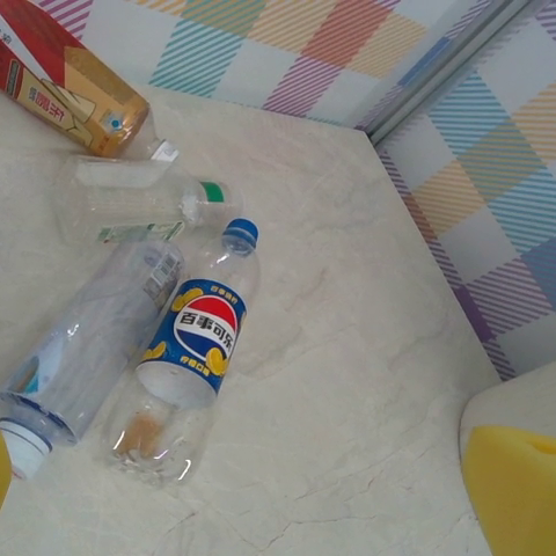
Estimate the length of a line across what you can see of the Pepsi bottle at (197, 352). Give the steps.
Physical span ~ 22.2 cm
Edge pixels: (137, 472), (258, 231)
Span in pixels = sqrt((258 - 137)**2 + (472 - 231)**2) = 270 px
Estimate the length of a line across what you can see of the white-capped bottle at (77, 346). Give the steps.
Physical span ~ 5.0 cm
Edge pixels: (53, 327), (117, 378)
Span in pixels = sqrt((117 - 53)**2 + (378 - 327)**2) = 82 px
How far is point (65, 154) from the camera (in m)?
0.398
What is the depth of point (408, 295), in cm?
57.0
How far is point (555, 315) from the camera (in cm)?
60.4
